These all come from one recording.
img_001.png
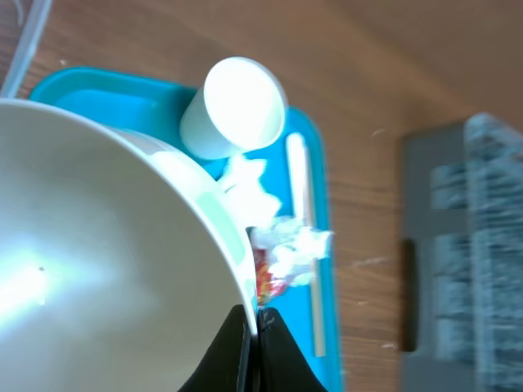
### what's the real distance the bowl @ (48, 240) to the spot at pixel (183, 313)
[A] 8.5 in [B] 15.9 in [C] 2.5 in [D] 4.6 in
[C] 2.5 in

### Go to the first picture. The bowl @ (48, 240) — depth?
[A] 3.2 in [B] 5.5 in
[B] 5.5 in

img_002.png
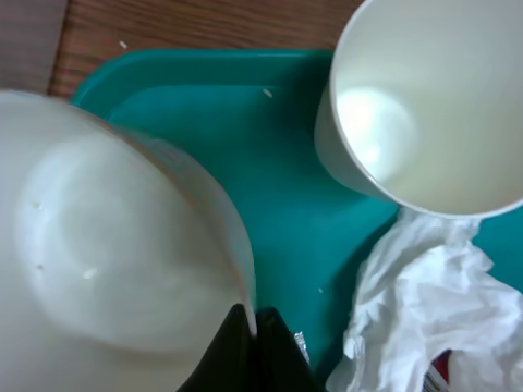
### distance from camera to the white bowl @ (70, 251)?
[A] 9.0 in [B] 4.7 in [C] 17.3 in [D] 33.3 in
[B] 4.7 in

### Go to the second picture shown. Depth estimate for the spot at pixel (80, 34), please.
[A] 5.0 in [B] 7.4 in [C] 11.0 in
[B] 7.4 in

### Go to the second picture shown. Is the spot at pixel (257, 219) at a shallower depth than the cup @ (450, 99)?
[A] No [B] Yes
[A] No

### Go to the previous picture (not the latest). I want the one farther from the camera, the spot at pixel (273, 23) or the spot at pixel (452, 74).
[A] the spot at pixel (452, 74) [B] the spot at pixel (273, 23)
[A] the spot at pixel (452, 74)

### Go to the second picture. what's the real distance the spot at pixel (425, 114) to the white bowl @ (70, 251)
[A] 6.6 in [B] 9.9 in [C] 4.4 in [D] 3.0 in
[A] 6.6 in

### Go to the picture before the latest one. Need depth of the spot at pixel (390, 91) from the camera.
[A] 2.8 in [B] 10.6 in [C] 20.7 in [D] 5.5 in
[C] 20.7 in

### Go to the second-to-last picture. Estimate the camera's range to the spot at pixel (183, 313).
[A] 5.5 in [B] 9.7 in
[A] 5.5 in

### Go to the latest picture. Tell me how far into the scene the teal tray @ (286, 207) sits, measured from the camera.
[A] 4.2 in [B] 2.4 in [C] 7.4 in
[C] 7.4 in

